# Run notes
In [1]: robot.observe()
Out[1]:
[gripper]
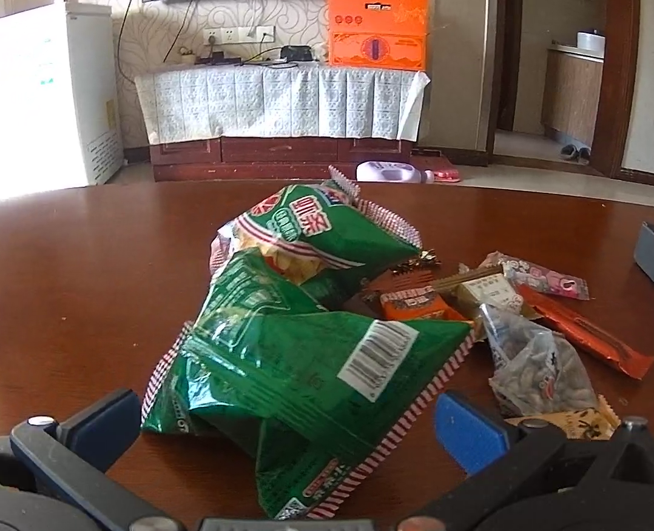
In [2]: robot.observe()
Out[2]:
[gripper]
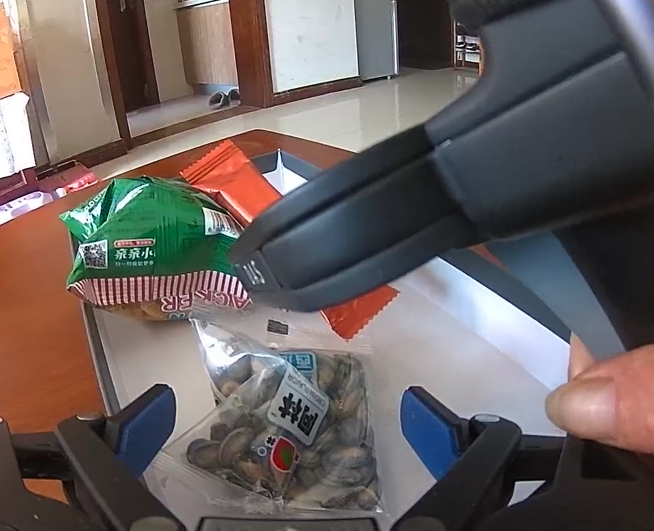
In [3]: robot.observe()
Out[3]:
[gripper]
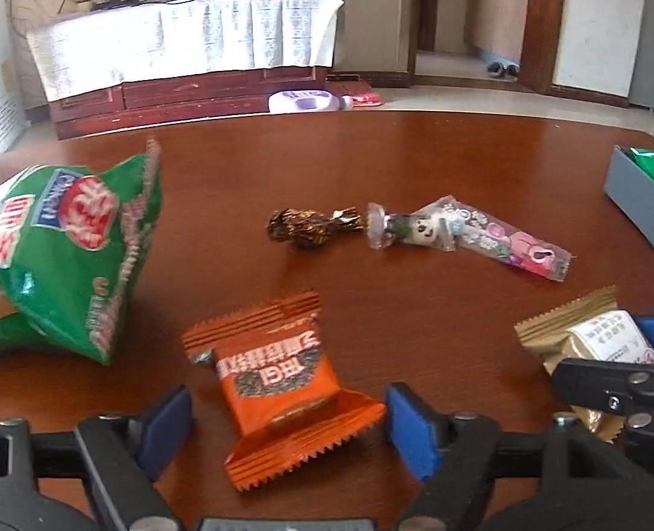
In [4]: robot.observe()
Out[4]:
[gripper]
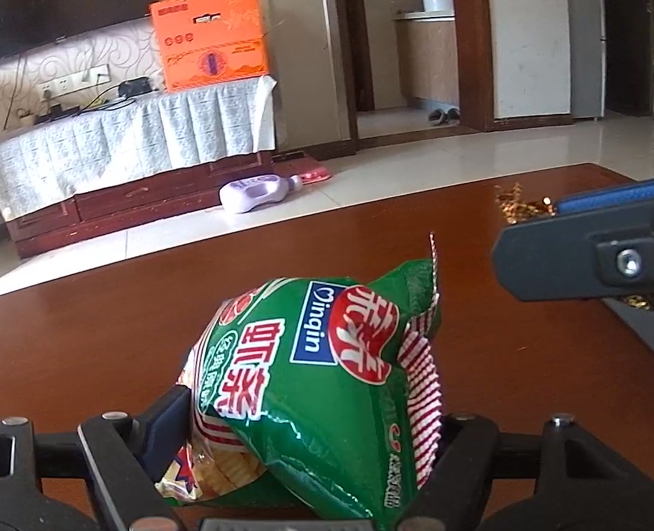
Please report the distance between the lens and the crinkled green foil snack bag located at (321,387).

approximately 0.10 m

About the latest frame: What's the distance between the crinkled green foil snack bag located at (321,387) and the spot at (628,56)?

approximately 4.97 m

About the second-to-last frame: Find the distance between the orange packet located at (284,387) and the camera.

approximately 0.14 m

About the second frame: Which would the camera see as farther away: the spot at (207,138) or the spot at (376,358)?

the spot at (207,138)

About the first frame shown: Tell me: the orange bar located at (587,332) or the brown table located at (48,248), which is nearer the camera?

the orange bar

